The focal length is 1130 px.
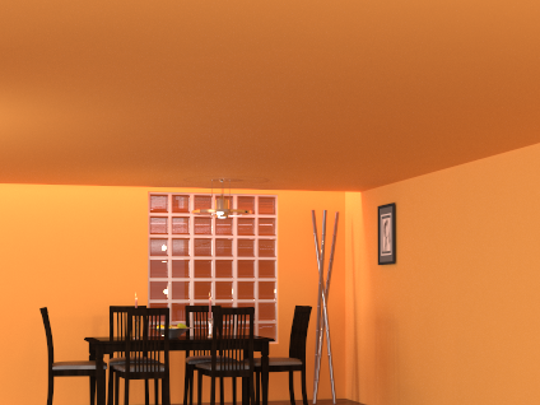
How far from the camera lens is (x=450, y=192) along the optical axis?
7362mm

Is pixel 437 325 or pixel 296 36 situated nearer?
pixel 296 36

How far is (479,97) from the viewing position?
15.5 feet

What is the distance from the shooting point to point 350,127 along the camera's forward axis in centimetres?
562

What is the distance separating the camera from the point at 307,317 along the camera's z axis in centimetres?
821

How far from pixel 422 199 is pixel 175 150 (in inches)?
81.9

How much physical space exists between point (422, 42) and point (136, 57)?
999 millimetres

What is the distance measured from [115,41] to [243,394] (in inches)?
184

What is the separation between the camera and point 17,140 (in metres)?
6.15

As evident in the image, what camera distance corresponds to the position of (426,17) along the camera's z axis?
11.0 feet

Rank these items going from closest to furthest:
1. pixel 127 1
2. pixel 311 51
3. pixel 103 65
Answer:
pixel 127 1 → pixel 311 51 → pixel 103 65

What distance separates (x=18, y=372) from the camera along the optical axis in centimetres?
886

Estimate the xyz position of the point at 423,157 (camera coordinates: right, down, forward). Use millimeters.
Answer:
(930, -273, 6818)

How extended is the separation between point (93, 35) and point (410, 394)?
16.4ft

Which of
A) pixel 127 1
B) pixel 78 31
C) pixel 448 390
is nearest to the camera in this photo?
pixel 127 1

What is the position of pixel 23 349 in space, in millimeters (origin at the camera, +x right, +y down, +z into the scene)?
(-1921, 1152, 8886)

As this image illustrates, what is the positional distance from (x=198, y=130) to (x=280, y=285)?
3852 millimetres

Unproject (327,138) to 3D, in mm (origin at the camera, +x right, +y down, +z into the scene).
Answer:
(309, -339, 5994)

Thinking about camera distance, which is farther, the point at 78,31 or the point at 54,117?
the point at 54,117

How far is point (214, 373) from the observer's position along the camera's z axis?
7.59m

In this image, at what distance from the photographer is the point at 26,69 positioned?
13.8ft

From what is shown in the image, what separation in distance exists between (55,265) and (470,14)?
620 centimetres

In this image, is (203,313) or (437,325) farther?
(203,313)
